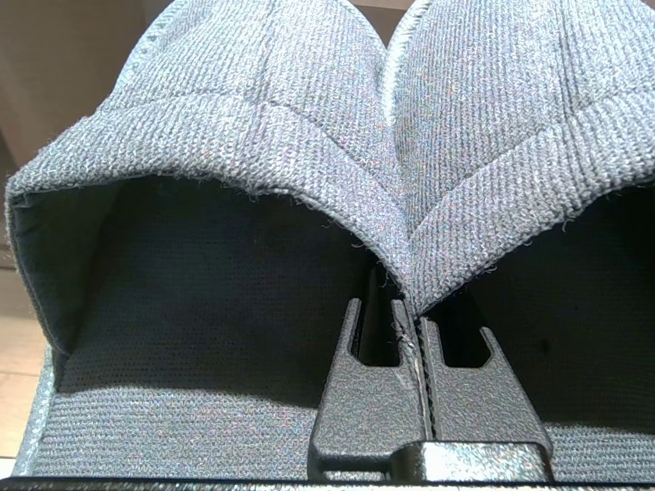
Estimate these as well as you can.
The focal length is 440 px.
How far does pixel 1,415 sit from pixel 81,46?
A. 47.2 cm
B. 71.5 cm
B. 71.5 cm
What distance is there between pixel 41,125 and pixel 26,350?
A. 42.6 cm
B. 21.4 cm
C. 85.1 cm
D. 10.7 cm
A. 42.6 cm
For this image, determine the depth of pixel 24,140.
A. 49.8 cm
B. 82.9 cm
B. 82.9 cm
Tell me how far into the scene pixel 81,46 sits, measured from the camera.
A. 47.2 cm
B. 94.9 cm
B. 94.9 cm
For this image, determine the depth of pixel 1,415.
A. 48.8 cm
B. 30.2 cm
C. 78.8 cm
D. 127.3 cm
C. 78.8 cm
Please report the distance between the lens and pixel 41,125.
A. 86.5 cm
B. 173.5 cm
A. 86.5 cm
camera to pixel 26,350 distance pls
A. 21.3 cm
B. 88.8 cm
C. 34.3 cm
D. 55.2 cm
B. 88.8 cm
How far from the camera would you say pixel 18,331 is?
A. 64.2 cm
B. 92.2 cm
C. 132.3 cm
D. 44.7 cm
B. 92.2 cm
